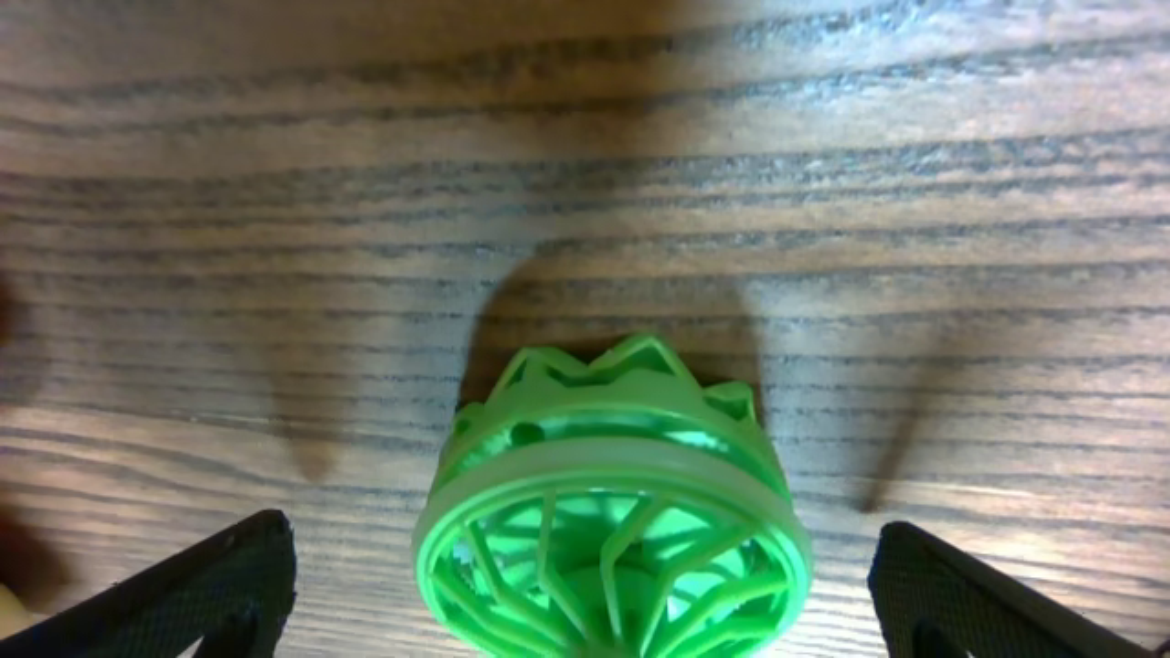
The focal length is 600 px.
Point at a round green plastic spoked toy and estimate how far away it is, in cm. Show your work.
Pixel: (611, 538)
Opposite edges: (430, 497), (788, 497)
Size in the image = 788 - 430 = 358 px
Physical size ≈ 4.3 cm
Distance = focal length · physical size / size in the image = 600 · 4.3 / 358 = 7.2 cm
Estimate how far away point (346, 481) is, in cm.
10.3
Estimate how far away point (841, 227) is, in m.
0.07
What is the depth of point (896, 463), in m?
0.09
